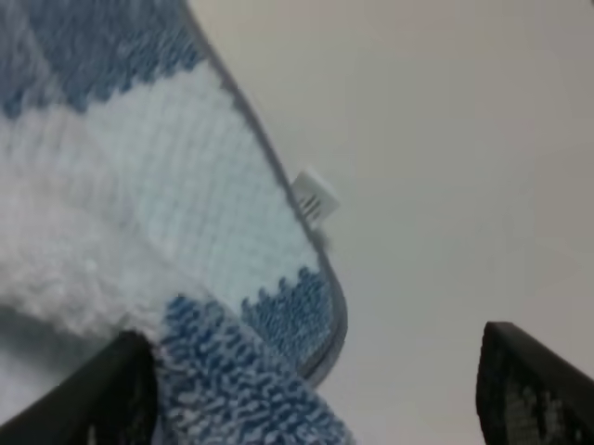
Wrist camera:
Give a pixel on the small white label, and its distance along the optical axis in inches. It may not be in the frame, in which case answer unknown.
=> <313, 199>, 8.7 in
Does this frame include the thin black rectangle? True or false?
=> false
I need to know: is the point at <92, 40> nearer the camera than the point at <526, 134> is? True or false?
=> true
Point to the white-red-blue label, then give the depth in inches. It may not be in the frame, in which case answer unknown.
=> unknown
